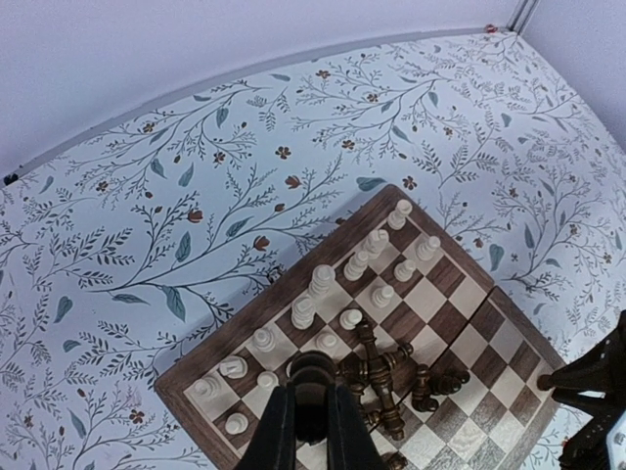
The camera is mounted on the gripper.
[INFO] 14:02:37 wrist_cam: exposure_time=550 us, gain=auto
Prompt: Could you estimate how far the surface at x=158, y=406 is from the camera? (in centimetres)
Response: 24.5 cm

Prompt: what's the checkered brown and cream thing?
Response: a chessboard

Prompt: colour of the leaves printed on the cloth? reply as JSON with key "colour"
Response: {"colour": "blue-grey"}

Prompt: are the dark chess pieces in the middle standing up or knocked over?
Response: mostly knocked over

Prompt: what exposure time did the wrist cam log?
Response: The wrist cam logged an exposure time of 550 us.

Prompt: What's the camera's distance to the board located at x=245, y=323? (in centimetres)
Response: 25.8 cm

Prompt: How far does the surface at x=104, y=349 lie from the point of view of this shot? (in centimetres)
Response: 26.0 cm

